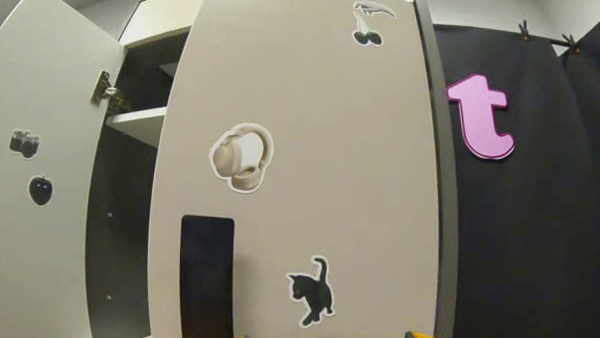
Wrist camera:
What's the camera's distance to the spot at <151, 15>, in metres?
about 0.504 metres
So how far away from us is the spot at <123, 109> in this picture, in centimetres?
about 50.5 centimetres
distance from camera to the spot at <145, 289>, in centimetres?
about 54.8 centimetres
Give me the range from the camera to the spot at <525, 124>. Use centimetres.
about 72.5 centimetres
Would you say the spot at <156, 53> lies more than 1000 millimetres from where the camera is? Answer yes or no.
no
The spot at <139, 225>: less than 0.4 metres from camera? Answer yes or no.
no
